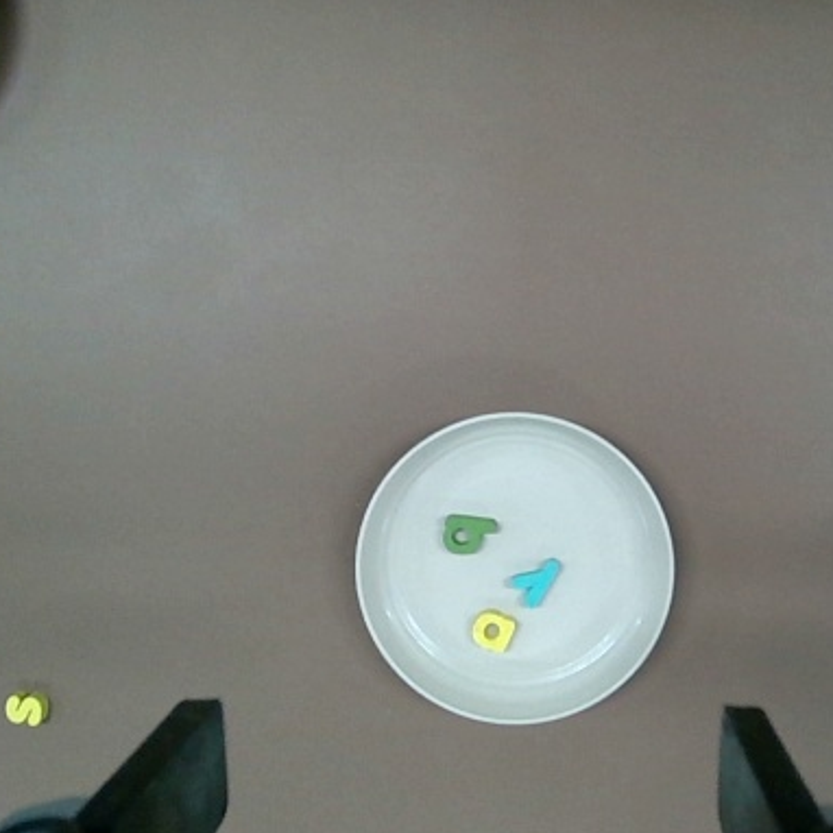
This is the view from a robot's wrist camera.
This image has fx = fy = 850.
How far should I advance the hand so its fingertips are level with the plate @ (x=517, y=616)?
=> approx. 37.3cm
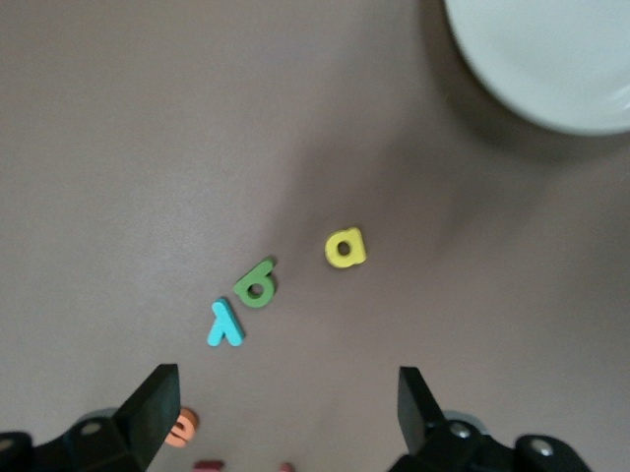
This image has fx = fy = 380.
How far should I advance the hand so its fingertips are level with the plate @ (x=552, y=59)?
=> approx. 9.5cm
